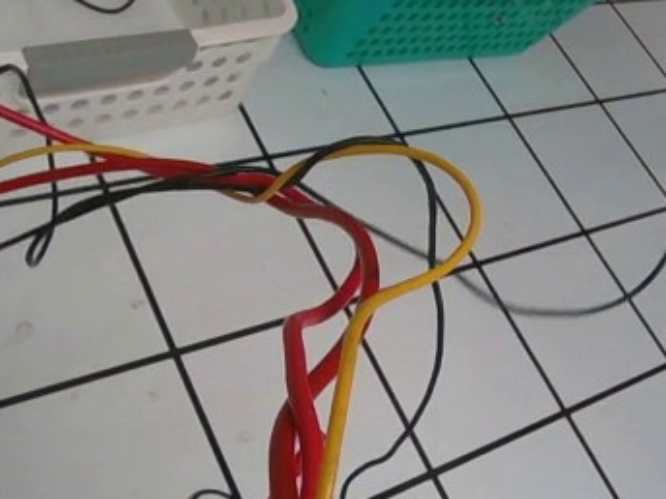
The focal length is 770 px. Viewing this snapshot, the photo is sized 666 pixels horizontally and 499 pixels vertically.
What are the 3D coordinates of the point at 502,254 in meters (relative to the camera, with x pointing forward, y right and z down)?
(0.483, 0.104, 0.004)

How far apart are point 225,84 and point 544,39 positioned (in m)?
0.319

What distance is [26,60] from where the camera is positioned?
31.3 cm

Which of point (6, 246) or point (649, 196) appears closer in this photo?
point (6, 246)

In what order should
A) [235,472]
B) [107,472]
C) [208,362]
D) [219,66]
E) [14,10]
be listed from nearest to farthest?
[107,472]
[235,472]
[208,362]
[219,66]
[14,10]

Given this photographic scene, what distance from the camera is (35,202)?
37.4 cm

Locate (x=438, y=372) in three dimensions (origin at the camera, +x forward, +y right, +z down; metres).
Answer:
(0.415, 0.057, 0.067)

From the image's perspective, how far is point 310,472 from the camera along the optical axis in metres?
0.089

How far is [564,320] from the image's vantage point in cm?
47.3

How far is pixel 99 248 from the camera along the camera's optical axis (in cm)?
37.4

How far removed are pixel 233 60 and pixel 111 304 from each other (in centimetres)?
14.1

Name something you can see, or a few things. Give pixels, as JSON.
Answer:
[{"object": "tangled cables", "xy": [289, 455]}]

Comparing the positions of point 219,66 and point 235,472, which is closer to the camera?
point 235,472

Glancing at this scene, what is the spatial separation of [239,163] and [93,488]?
20.1 cm

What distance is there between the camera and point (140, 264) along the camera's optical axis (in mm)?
378

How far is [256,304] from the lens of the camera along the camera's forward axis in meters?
0.393

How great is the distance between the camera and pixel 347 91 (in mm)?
506

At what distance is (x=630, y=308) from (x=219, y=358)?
0.919 feet
